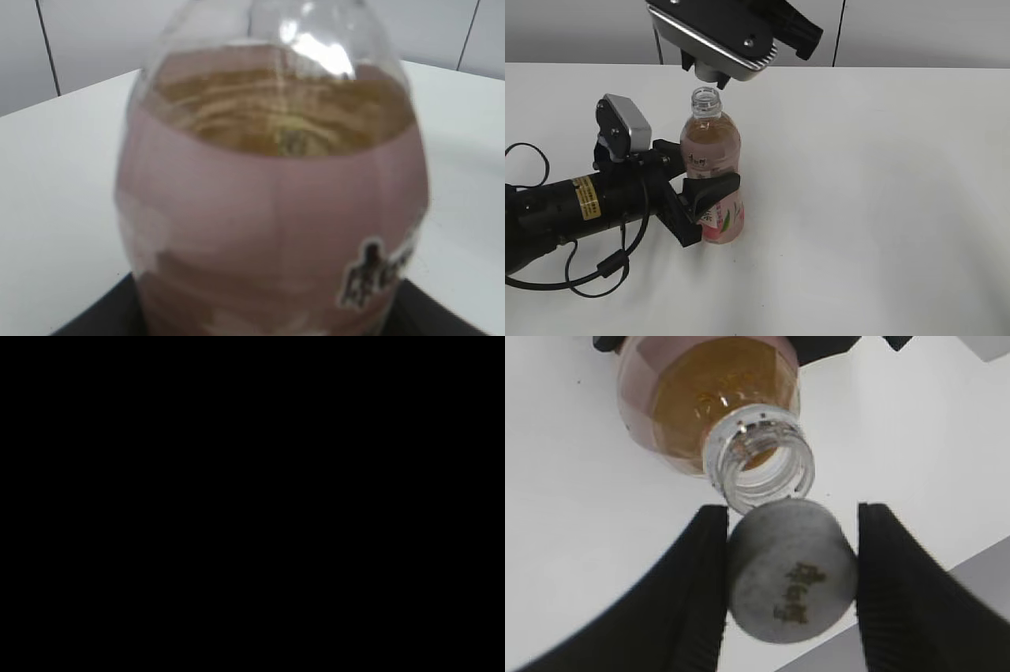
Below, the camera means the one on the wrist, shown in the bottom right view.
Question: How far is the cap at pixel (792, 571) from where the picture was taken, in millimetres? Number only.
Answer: 109

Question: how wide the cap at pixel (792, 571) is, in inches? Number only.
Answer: 1.1

